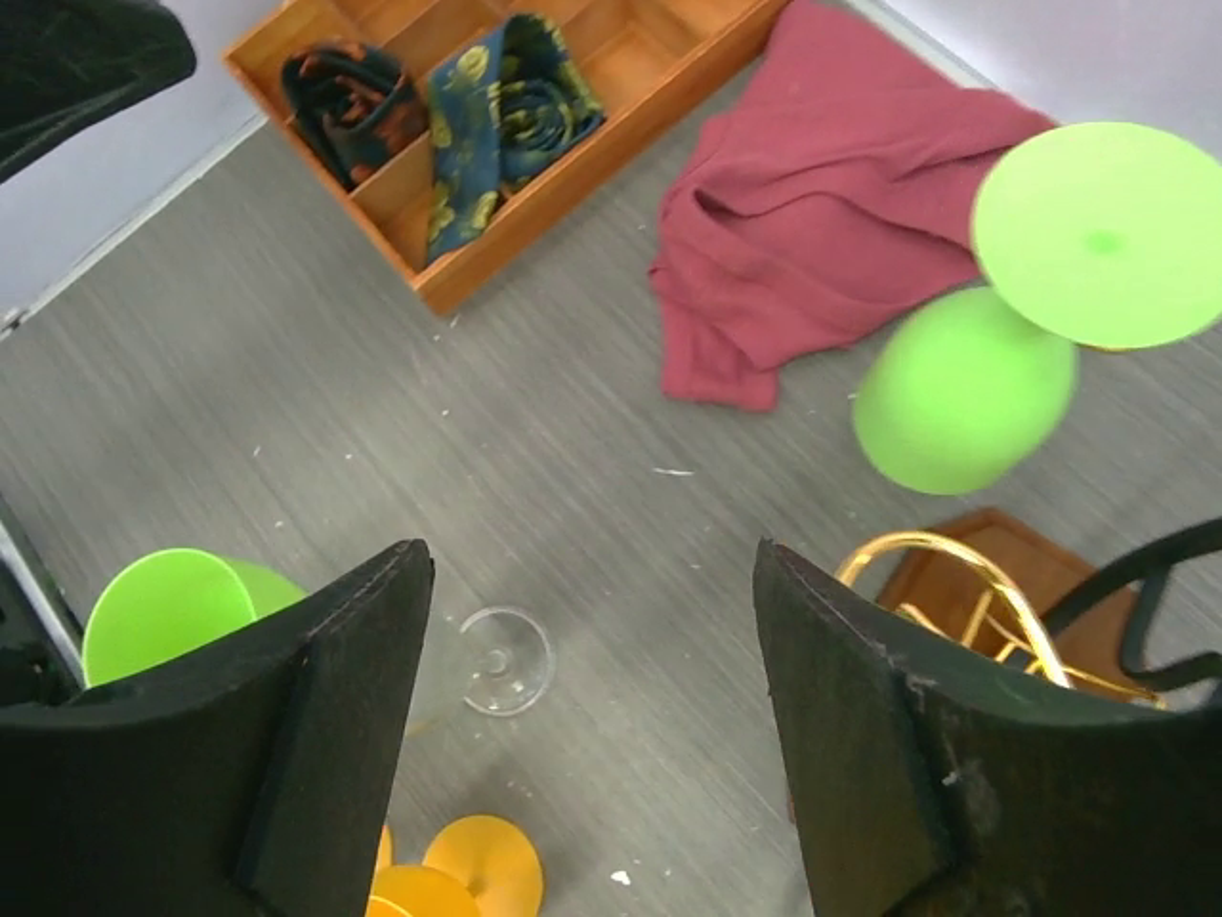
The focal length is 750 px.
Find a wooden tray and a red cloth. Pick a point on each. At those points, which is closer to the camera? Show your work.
Wooden tray: pixel (652, 56), depth ≈ 54.3 cm
Red cloth: pixel (816, 211), depth ≈ 47.6 cm
Compare the depths: 47.6 < 54.3
Closer: red cloth
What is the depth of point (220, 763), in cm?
6.8
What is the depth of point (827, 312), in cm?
46.1
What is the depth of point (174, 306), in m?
0.56
